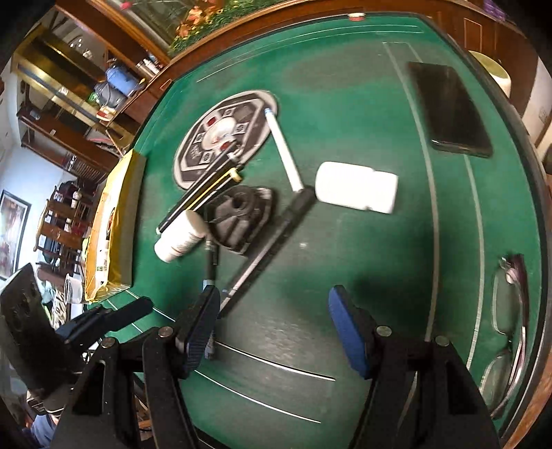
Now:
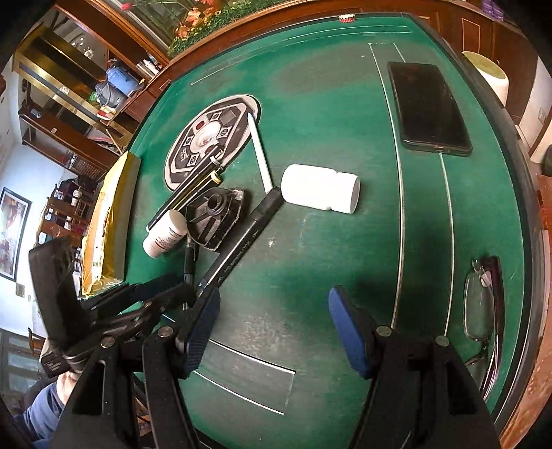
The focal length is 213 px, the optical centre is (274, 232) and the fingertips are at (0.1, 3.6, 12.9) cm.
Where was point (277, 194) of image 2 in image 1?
[310, 193]
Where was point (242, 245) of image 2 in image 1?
[272, 247]
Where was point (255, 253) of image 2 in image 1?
[286, 256]
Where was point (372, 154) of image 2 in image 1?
[400, 153]
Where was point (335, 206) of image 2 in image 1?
[374, 205]
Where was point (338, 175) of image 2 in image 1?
[376, 174]
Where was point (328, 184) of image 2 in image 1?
[366, 182]
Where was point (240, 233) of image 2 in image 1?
[269, 235]
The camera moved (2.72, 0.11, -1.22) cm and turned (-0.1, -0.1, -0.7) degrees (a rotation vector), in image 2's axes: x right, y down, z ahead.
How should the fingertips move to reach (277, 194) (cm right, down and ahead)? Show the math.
Same point in image 1: (310, 193)
Lens distortion: small
With the camera's turn undone = (310, 193) rotated by (0.1, 0.1, 0.7) degrees = (311, 193)
Parallax in x = 311 - 277 = 34 px
Pixels from centre = 311 - 274 = 37 px
Depth = (focal length × move right - pixels from centre × move ahead) / parallax = (213 × 2.72 - 37 × (-1.22)) / 34 = (579.36 - (-45.14)) / 34 = 624.5 / 34 = 18.4 cm
Right of the camera = (x - centre x) × depth / focal length = (277 - 274) × 18.4 / 213 = 0.3 cm
Down from the camera = (y - centre y) × depth / focal length = (194 - 232) × 18.4 / 213 = -3.3 cm
From the fingertips = (right, down, depth) - fingertips = (0.3, -3.3, 18.4) - (0.1, 3.6, 12.9) = (0.2, -6.9, 5.5) cm
Between the fingers? no
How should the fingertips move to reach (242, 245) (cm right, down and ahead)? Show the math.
Same point in image 1: (272, 247)
Lens distortion: small
With the camera's turn undone = (272, 247) rotated by (0.1, 0.1, 0.7) degrees = (272, 247)
Parallax in x = 272 - 242 = 30 px
Pixels from centre = 272 - 274 = -2 px
Depth = (focal length × move right - pixels from centre × move ahead) / parallax = (213 × 2.72 - (-2) × (-1.22)) / 30 = (579.36 - 2.44) / 30 = 576.92 / 30 = 19.2 cm
Right of the camera = (x - centre x) × depth / focal length = (242 - 274) × 19.2 / 213 = -2.9 cm
Down from the camera = (y - centre y) × depth / focal length = (245 - 232) × 19.2 / 213 = 1.2 cm
From the fingertips = (right, down, depth) - fingertips = (-2.9, 1.2, 19.2) - (0.1, 3.6, 12.9) = (-3.0, -2.4, 6.3) cm
Between the fingers? no
